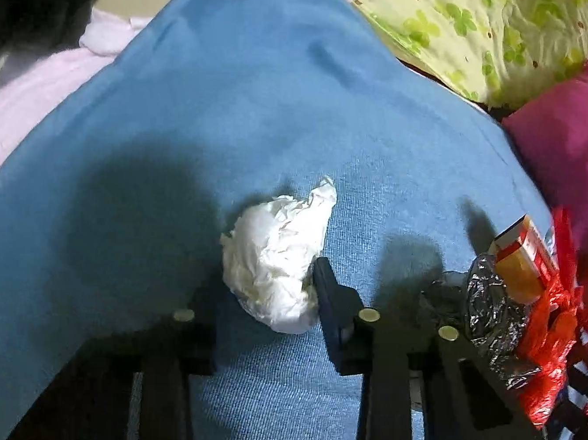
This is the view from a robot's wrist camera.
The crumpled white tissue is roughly 0.043 m across.
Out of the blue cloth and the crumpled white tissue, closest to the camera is the crumpled white tissue.
